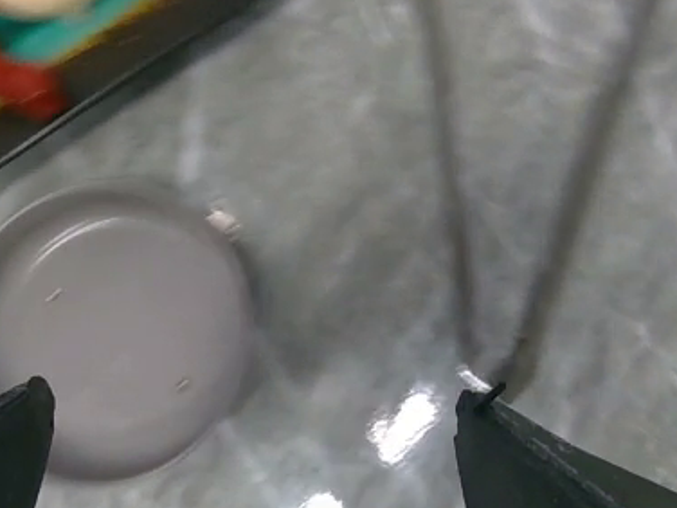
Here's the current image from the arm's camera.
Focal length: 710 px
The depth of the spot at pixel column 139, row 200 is 11 in.
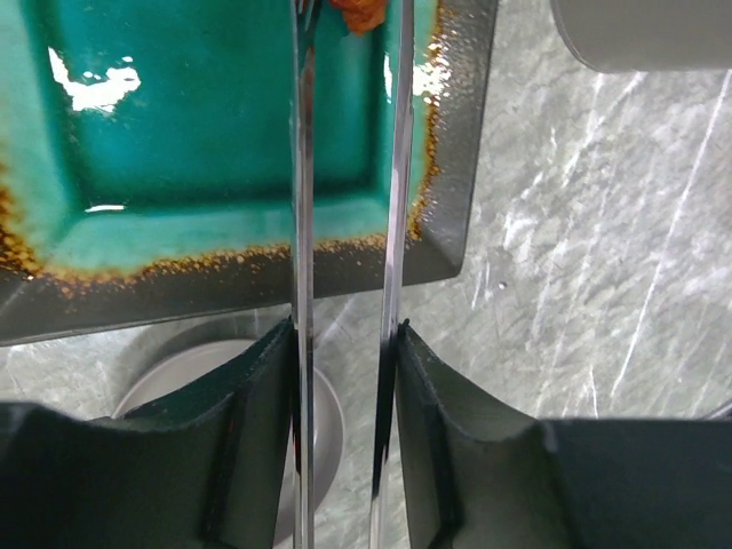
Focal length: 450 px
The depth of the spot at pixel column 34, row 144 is 6 in.
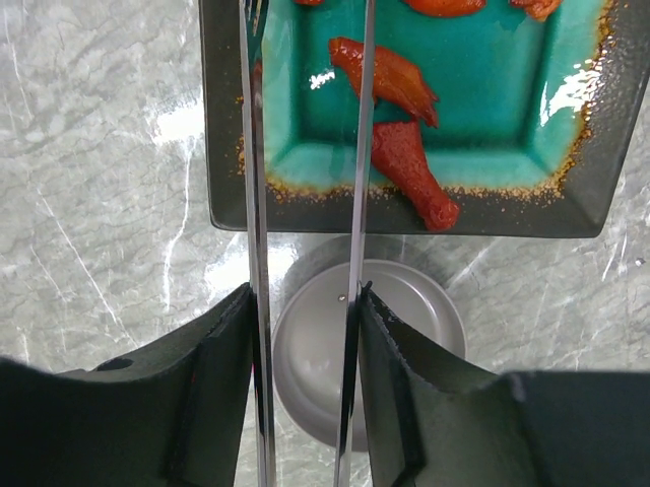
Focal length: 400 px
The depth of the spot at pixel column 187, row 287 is 9 in.
